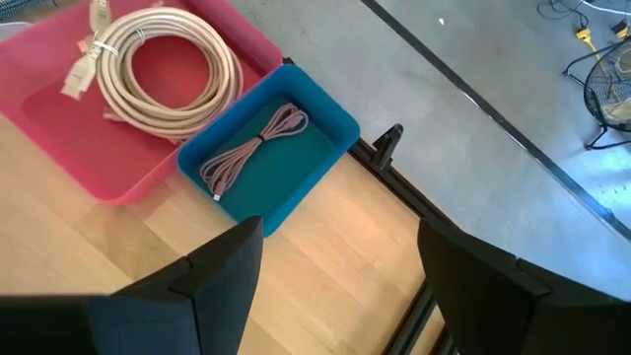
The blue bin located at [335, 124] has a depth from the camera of 40.5 cm.
